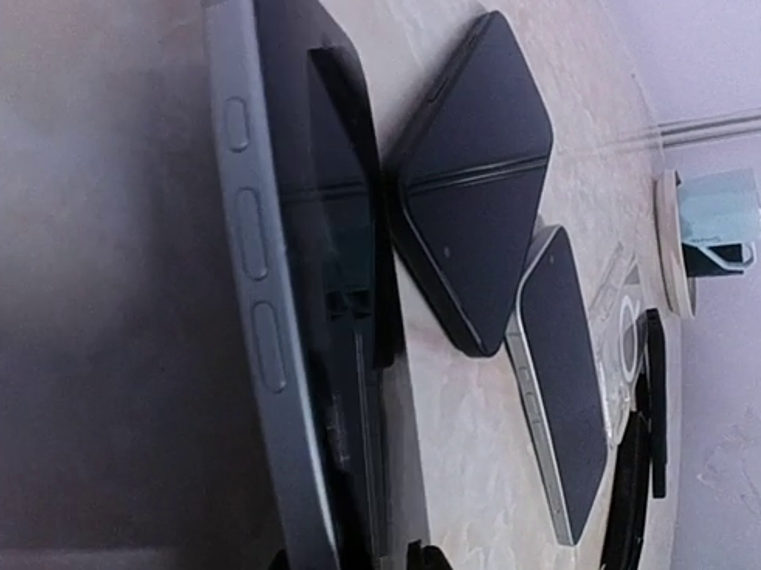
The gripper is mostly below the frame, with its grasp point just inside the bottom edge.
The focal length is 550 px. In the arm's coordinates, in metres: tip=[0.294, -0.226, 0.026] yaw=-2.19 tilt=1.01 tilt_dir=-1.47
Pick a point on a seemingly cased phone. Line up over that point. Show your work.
Seemingly cased phone: at (547, 339)
Where the gripper would land: (358, 569)
Offset right in the picture ≈ 0.130 m
Offset up in the picture ≈ 0.048 m
Picture right, in the arm's axes = (cos(yaw), sin(yaw)) = (cos(-2.19), sin(-2.19)) = (-0.580, -0.814)
Picture up, in the arm's axes = (-sin(yaw), cos(yaw)) = (0.814, -0.580)
Move = offset right × picture right + offset up × picture up = 0.130 × (-0.580, -0.814) + 0.048 × (0.814, -0.580) = (-0.036, -0.134) m
Goal = tip + move = (0.294, -0.226) + (-0.036, -0.134) = (0.258, -0.360) m
Length of the move = √((-0.036)² + (-0.134)²) = 0.139 m
Already lined up (within 0.02 m)? 0.139 ≥ 0.02, so no
